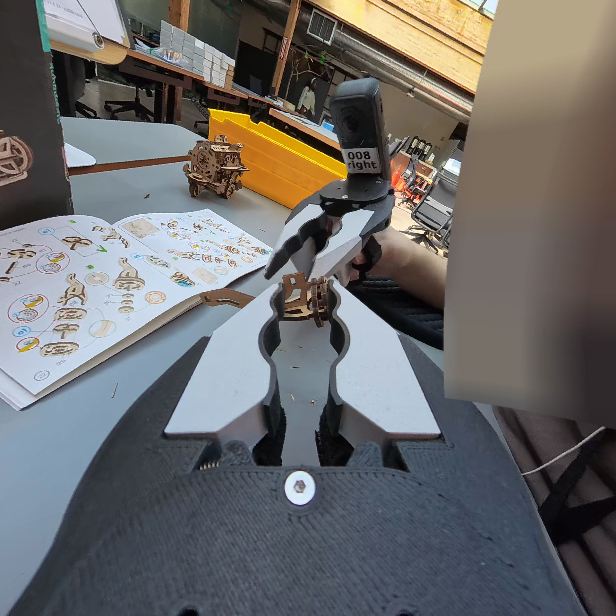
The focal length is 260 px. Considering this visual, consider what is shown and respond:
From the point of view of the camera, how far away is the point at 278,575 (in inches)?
1.58

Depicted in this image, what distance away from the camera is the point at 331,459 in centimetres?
18.3

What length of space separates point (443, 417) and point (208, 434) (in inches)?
2.35

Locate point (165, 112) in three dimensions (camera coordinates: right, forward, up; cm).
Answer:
(-152.1, 275.0, 208.4)

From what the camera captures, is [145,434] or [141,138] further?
[141,138]

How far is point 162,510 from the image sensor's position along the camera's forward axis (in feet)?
0.155

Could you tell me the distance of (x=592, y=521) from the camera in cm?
19.9

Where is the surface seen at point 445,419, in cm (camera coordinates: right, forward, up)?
(3.5, 6.6, -2.9)

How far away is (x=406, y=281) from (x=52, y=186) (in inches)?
15.71

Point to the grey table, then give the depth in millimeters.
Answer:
(83, 433), 140 millimeters

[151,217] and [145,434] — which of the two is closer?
[145,434]

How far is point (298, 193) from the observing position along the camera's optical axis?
526mm

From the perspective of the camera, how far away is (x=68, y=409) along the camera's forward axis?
0.145 meters

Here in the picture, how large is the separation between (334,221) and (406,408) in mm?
241

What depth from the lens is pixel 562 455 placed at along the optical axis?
0.225 meters

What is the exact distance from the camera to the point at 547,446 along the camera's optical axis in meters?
0.244

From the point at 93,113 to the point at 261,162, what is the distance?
2989 millimetres

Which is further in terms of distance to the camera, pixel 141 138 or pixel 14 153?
pixel 141 138
